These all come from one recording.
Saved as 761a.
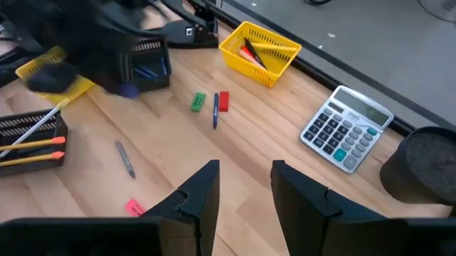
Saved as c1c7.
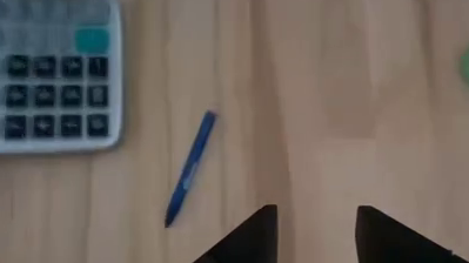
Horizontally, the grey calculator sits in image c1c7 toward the left.
